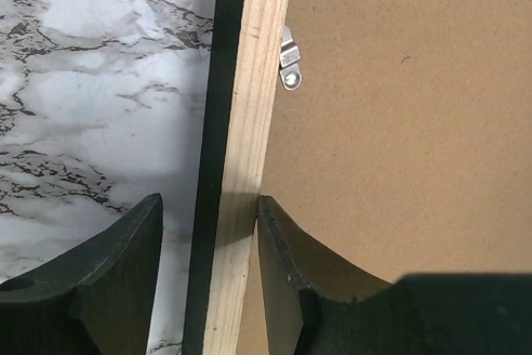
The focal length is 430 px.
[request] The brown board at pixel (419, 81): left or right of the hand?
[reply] right
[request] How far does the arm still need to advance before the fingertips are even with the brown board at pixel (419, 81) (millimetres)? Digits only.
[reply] 52
